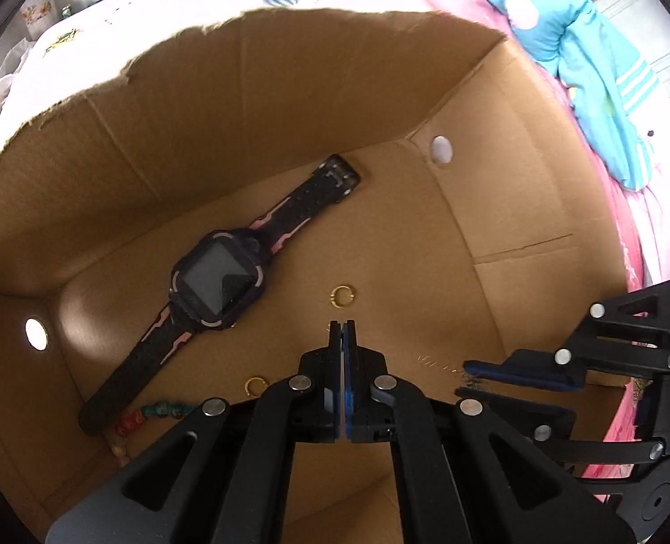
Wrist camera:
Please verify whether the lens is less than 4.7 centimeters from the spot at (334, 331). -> no
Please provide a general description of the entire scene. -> The view looks down into an open cardboard box that holds a dark watch with pink accents on its strap, small gold-coloured rings, a fine chain and a beaded item. Black gripper fingers extend into the view from the bottom, and another black mechanical part is visible at the right. Pink, white and light blue fabrics lie around the outside of the box.
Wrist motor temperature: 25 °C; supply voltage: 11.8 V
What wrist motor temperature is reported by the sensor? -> 25 °C
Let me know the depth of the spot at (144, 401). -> approx. 11.2 centimeters
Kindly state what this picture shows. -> The picture shows a black gripper positioned over an open cardboard box containing a dark watch and several small pieces of jewellery.
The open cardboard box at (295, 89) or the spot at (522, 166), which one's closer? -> the open cardboard box at (295, 89)
